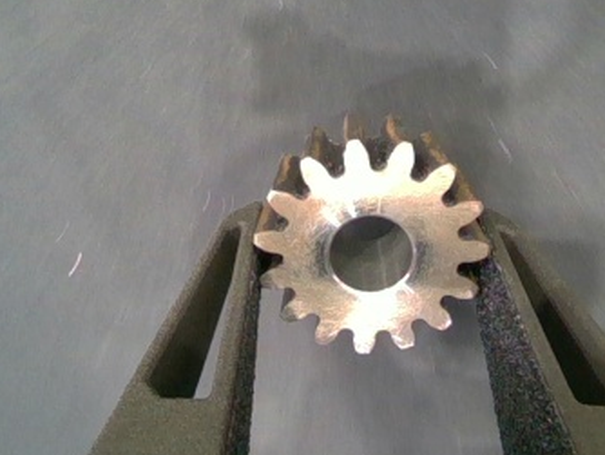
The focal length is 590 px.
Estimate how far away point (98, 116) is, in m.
0.15
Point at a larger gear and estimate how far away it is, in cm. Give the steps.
Position in the image: (374, 196)
Edge pixels: (292, 184), (444, 295)
Size in the image = sqrt((444 - 292)^2 + (295 - 184)^2) = 188 px
True size ≈ 3.5 cm
Distance = focal length * true size / size in the image = 590 * 3.5 / 188 = 11.0 cm
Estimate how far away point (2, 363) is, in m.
0.18
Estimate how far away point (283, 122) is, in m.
0.15
